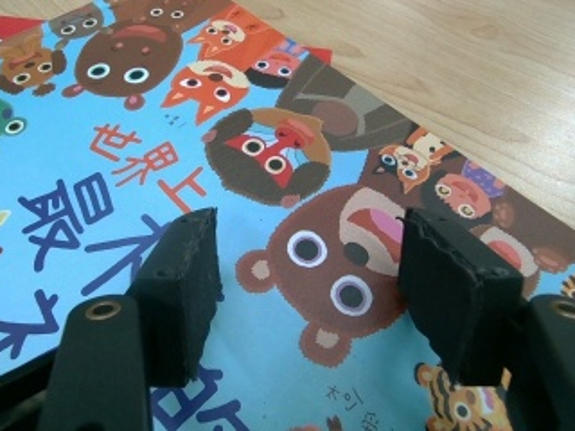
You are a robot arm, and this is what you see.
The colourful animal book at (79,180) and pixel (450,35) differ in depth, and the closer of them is the colourful animal book at (79,180).
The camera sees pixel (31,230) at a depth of 116 mm.
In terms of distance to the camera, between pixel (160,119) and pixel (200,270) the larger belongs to pixel (160,119).
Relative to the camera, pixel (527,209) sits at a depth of 123 mm.
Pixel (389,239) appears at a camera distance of 117 mm.
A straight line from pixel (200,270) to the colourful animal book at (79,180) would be 74 mm long.
